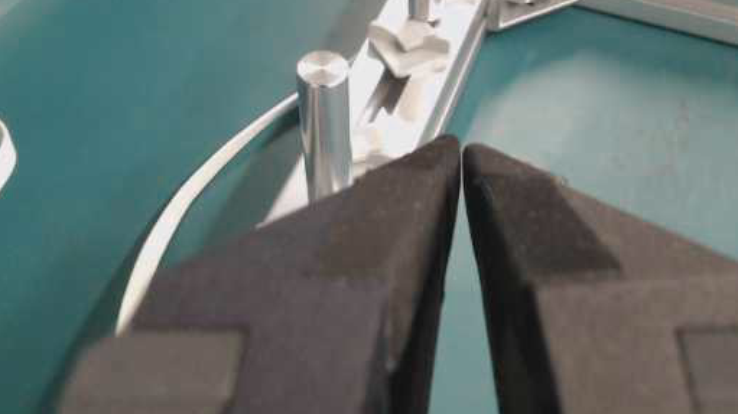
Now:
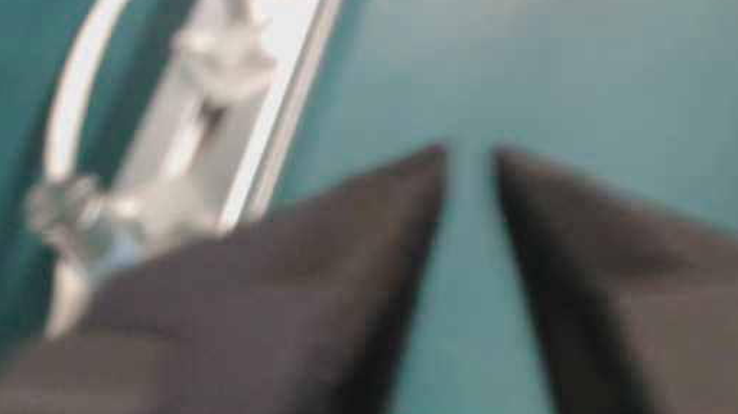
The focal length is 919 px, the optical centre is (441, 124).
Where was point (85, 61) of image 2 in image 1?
[159, 241]
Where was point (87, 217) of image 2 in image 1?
hidden
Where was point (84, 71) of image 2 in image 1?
[156, 251]
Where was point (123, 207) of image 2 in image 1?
hidden
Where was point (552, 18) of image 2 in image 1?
hidden
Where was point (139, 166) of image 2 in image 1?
hidden
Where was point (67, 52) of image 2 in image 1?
[139, 233]
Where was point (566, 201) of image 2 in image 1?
on the gripper
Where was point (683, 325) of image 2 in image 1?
on the gripper
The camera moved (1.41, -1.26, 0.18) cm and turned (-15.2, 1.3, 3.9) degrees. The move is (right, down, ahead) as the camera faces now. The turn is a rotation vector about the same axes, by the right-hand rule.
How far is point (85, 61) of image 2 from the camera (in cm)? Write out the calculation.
In image 1: (159, 241)
Lens distortion: small
With the camera's turn undone = (159, 241) rotated by (15.2, -1.3, -3.9) degrees = (137, 16)
Shift in x = 137 − 85 = 52 px
Pixels from centre = 137 − 441 = -304 px
Depth = (focal length × move right − pixels from centre × move ahead) / shift = (919 × 1.41 − (-304) × 0.18) / 52 = (1295.79 − (-54.72)) / 52 = 1350.51 / 52 = 26.0 cm
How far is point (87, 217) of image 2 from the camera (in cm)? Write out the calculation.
In image 1: hidden, so can't triangulate
Depth ≈ 16.3 cm
